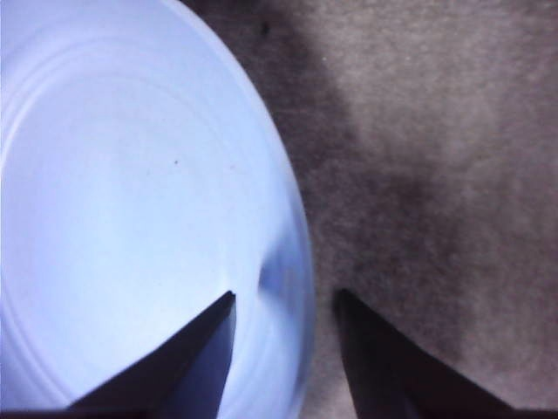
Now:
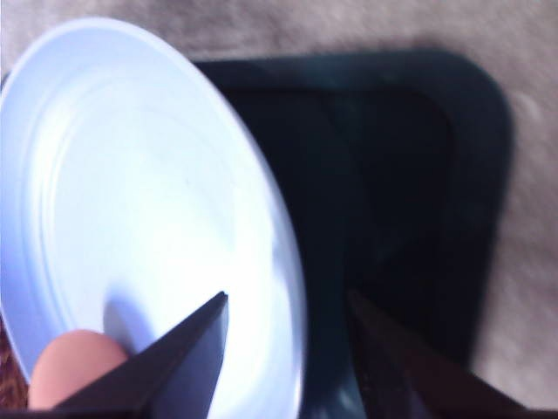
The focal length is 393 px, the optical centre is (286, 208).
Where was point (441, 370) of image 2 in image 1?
on the gripper
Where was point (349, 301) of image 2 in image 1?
on the gripper
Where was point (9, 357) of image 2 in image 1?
out of view
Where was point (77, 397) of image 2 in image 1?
on the gripper
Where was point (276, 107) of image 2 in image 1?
out of view
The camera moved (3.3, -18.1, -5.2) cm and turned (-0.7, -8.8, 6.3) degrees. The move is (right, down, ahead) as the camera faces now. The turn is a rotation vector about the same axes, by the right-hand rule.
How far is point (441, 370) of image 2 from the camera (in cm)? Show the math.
In image 1: it moves with the camera, so can't triangulate
Estimated depth ≈ 7.8 cm
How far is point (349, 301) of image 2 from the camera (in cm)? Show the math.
In image 1: it moves with the camera, so can't triangulate
Estimated depth ≈ 11.8 cm
